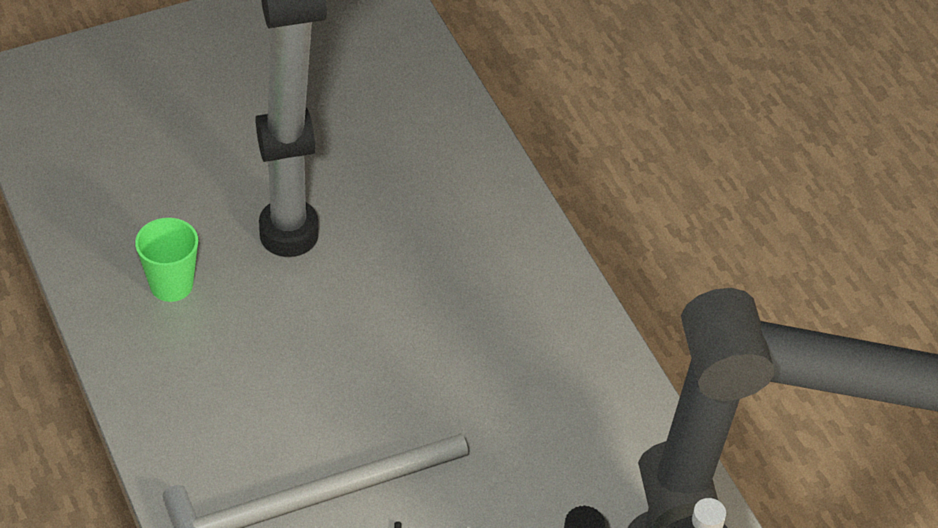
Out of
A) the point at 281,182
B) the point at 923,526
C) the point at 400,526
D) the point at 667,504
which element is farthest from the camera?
the point at 923,526

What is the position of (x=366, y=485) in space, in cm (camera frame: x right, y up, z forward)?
(-11.5, -24.7, 228.3)

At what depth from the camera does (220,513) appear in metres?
2.236

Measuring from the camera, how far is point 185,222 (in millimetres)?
2426

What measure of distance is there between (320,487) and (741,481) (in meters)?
1.036

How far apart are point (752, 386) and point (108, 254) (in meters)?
0.905

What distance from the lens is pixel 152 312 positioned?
96.13 inches

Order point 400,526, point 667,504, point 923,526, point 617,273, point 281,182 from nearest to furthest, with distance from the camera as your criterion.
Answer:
point 667,504, point 400,526, point 281,182, point 923,526, point 617,273

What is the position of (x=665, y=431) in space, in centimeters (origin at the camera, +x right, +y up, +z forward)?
(22.7, -19.3, 236.2)

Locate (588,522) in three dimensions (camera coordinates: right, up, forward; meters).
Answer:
(0.131, -0.282, 2.242)

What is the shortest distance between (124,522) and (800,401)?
1.060 meters

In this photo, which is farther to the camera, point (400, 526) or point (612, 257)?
point (612, 257)

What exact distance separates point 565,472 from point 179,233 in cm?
54.2

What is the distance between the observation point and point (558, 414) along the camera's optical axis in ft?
7.779

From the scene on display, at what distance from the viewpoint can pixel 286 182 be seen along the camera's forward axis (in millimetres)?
2417

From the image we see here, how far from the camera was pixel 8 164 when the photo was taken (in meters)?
2.581

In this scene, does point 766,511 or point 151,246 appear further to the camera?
point 766,511

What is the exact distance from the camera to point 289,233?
2483 millimetres

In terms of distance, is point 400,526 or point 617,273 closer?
point 400,526

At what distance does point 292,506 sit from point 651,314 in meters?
1.183

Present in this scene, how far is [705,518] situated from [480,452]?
1.516 feet

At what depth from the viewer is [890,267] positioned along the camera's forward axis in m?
3.404

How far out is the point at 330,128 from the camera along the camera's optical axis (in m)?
2.644
